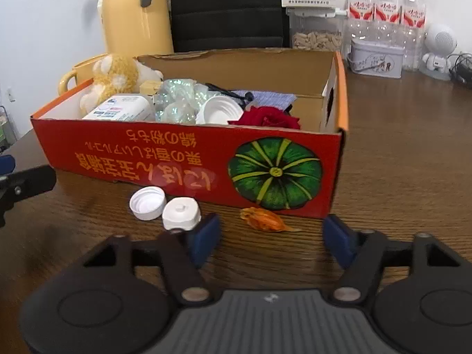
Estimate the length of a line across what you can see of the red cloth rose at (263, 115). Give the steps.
Actual size ~ 4.2 cm
Endpoints: (242, 114), (299, 119)
Size in the image = sqrt((299 - 242)**2 + (119 - 114)**2) = 57 px
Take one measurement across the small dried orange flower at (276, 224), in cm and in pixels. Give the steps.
Actual size ~ 4.1 cm
Endpoints: (240, 212), (296, 231)
Size in the image = sqrt((296 - 240)**2 + (231 - 212)**2) = 59 px
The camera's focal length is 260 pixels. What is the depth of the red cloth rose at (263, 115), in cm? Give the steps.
Depth = focal length * actual size / size in the image = 260 * 4.2 / 57 = 19.2 cm
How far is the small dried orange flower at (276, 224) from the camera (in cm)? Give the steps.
Depth = focal length * actual size / size in the image = 260 * 4.1 / 59 = 18.1 cm
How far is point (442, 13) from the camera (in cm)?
45.9
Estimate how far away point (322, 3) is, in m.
0.394
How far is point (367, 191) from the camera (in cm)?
20.1
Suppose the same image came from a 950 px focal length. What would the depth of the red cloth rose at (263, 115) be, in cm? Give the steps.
Depth = focal length * actual size / size in the image = 950 * 4.2 / 57 = 70.0 cm
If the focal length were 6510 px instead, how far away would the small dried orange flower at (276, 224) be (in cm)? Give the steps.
Depth = focal length * actual size / size in the image = 6510 * 4.1 / 59 = 452.4 cm
